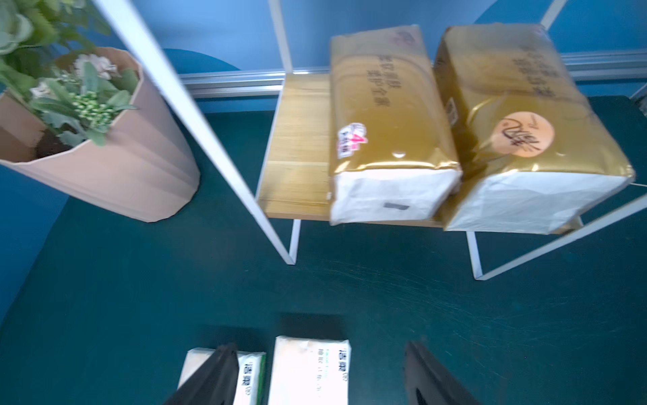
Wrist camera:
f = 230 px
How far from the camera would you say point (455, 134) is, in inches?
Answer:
6.5 inches from the camera.
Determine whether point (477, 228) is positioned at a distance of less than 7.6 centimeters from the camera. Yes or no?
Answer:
No.
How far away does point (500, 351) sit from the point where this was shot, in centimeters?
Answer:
I'd estimate 29.1 centimeters.
